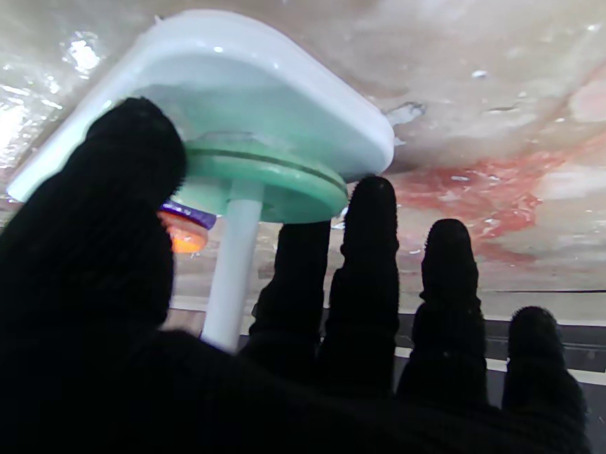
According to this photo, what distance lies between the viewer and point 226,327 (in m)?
0.122

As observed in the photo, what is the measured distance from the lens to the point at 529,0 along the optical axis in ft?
0.253

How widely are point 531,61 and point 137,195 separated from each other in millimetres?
99

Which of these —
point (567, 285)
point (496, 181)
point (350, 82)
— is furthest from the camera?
point (567, 285)

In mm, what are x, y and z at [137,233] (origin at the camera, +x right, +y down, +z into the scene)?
(-29, 1, 70)

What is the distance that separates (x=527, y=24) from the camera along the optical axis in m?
0.083

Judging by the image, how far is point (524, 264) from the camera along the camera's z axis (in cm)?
32.3

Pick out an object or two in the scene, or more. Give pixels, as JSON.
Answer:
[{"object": "green ring", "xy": [283, 184]}]

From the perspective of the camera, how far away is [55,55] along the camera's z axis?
0.367 ft

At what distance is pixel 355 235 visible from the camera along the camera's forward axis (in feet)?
0.431

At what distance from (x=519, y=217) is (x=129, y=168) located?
0.662ft

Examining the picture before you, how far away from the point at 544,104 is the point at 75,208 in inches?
4.90

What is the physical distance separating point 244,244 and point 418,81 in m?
0.072

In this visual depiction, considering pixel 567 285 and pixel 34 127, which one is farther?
pixel 567 285

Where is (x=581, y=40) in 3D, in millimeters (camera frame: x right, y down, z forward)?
(67, -45, 86)

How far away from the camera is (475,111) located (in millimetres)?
118

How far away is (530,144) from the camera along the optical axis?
0.133 meters

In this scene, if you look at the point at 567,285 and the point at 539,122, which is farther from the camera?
the point at 567,285
